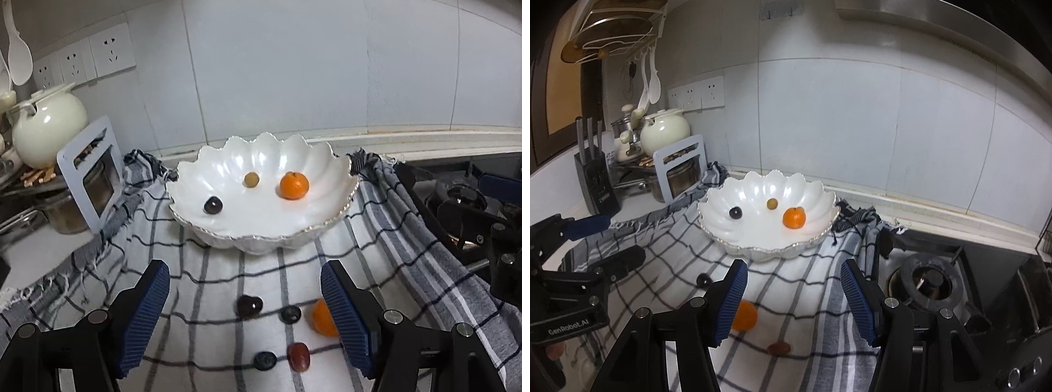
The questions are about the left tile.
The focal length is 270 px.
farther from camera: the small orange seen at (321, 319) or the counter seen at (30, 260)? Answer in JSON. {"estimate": "counter"}
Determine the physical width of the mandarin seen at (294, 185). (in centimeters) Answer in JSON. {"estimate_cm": 4.8}
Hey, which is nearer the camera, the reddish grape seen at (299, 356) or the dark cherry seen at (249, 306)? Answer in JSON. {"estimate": "reddish grape"}
